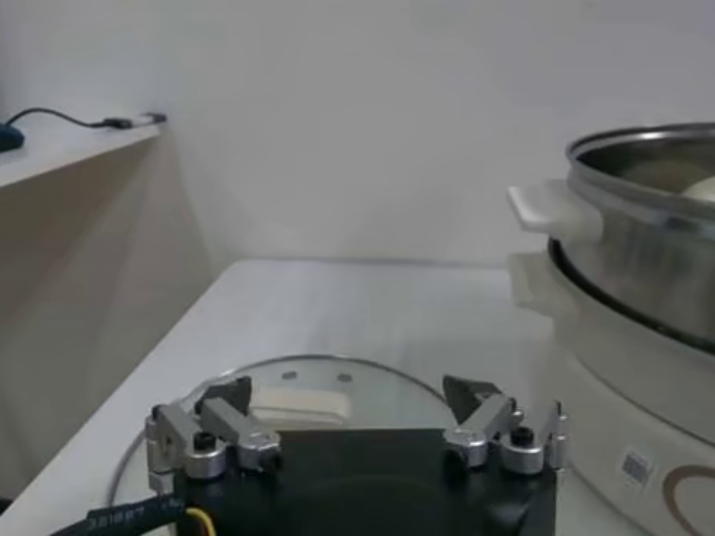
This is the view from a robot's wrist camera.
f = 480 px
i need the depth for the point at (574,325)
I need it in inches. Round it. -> 13 inches
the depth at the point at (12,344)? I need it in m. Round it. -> 0.88 meters
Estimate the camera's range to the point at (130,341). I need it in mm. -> 836 millimeters
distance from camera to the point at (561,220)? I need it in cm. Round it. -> 30 centimeters
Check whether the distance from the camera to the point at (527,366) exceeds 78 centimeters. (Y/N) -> N
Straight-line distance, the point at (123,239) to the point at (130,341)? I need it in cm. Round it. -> 20 centimeters
